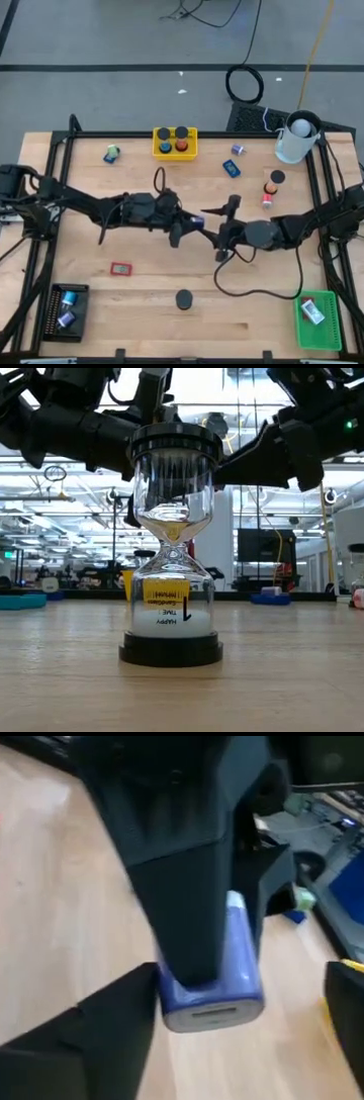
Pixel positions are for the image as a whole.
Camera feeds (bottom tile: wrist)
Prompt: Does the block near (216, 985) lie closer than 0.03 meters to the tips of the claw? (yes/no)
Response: Yes.

